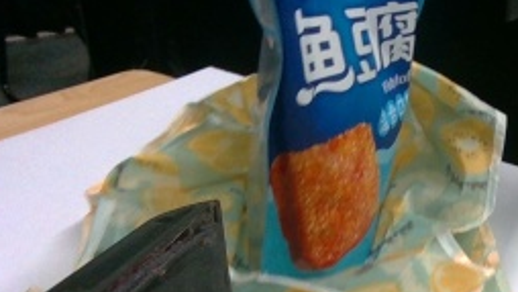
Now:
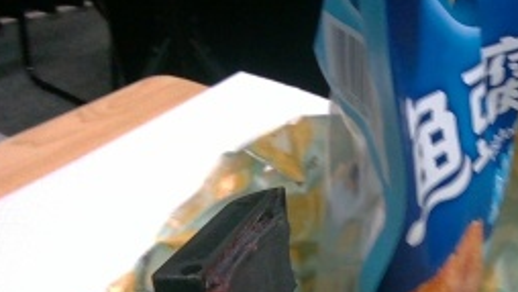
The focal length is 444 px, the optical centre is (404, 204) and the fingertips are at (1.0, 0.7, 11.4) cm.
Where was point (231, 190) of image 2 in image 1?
[191, 129]
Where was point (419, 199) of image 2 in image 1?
[306, 78]
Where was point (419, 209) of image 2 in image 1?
[306, 84]
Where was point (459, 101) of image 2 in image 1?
[343, 27]
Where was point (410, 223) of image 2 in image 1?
[298, 88]
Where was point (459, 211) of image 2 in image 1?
[346, 104]
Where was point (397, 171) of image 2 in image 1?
[285, 49]
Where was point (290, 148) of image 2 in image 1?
[242, 103]
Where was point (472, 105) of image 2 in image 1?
[354, 33]
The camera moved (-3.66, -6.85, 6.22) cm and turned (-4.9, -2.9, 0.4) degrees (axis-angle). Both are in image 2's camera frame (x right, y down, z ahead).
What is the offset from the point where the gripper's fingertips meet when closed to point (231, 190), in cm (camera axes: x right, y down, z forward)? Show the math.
Match in image 1: (191, 129)
Lens distortion: small
With the camera's turn undone = (191, 129) rotated by (4.9, 2.9, -0.4) degrees = (214, 93)
Parallax in y = 93 - 190 = -97 px
Pixels from centre = 93 - 204 = -111 px
Depth = (focal length * move down - pixels from centre * move ahead) / parallax = (444 * (-6.85) - (-111) * 6.22) / (-97) = (-3041.4 - (-690.42)) / (-97) = -2350.98 / (-97) = 24.2 cm
Right of the camera = (x - centre x) * depth / focal length = (231 - 404) * 24.2 / 444 = -9.4 cm
Down from the camera = (y - centre y) * depth / focal length = (190 - 204) * 24.2 / 444 = -0.8 cm
Offset = (right, down, depth) - fingertips = (-9.4, -0.8, 24.2) - (1.0, 0.7, 11.4) = (-10.4, -1.5, 12.8) cm
Would closing now pinch that exact spot? no
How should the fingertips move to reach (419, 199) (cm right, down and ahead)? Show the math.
Match in image 1: (306, 78)
Lens distortion: small
With the camera's turn undone = (306, 78) rotated by (4.9, 2.9, -0.4) degrees = (326, 38)
Parallax in y = 38 - 199 = -161 px
Pixels from centre = 38 - 204 = -166 px
Depth = (focal length * move down - pixels from centre * move ahead) / parallax = (444 * (-6.85) - (-166) * 6.22) / (-161) = (-3041.4 - (-1032.52)) / (-161) = -2008.88 / (-161) = 12.5 cm
Right of the camera = (x - centre x) * depth / focal length = (419 - 404) * 12.5 / 444 = 0.4 cm
Down from the camera = (y - centre y) * depth / focal length = (199 - 204) * 12.5 / 444 = -0.1 cm
Offset = (right, down, depth) - fingertips = (0.4, -0.1, 12.5) - (1.0, 0.7, 11.4) = (-0.6, -0.8, 1.1) cm
Would closing now pinch that exact spot? maybe
